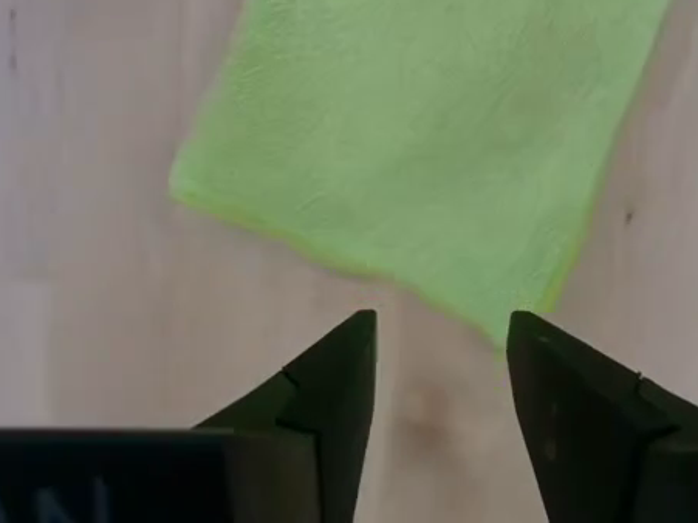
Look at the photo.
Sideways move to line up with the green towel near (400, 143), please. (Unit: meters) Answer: Left by 0.010 metres
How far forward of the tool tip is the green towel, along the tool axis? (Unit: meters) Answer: About 0.106 metres
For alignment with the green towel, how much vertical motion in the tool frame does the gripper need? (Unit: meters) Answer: Up by 0.027 metres
